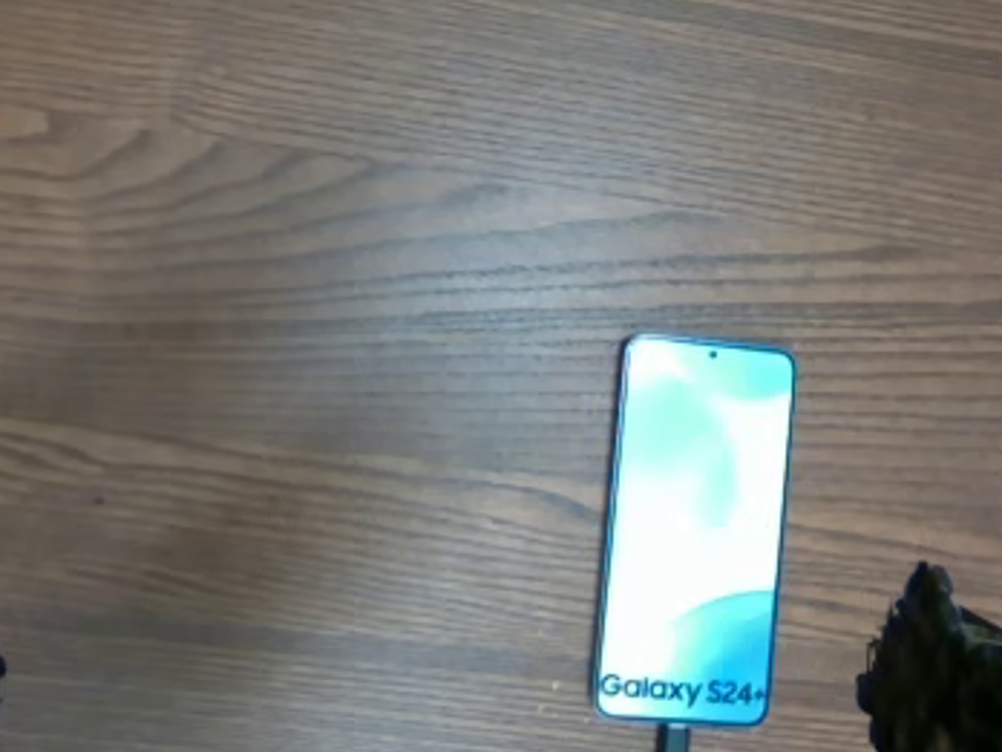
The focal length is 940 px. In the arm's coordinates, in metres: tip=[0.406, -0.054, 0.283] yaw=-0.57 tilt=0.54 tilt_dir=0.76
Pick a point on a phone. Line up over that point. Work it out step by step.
Phone: pixel (686, 638)
Where the gripper would land: (346, 442)
Error right in the picture ≈ 0.140 m
Error up in the picture ≈ -0.080 m
Picture right, in the arm's axes = (cos(yaw), sin(yaw)) = (cos(-0.57), sin(-0.57)) = (0.842, -0.540)
Picture up, in the arm's axes = (-sin(yaw), cos(yaw)) = (0.540, 0.842)
Move = error right × picture right + error up × picture up = 0.140 × (0.842, -0.540) + (-0.080) × (0.540, 0.842) = (0.075, -0.143) m
Target = tip + move = (0.406, -0.054) + (0.075, -0.143) = (0.481, -0.197) m
Length of the move = √(0.075² + (-0.143)²) = 0.161 m
Lined up already (within 0.02 m)? 0.161 ≥ 0.02, so no
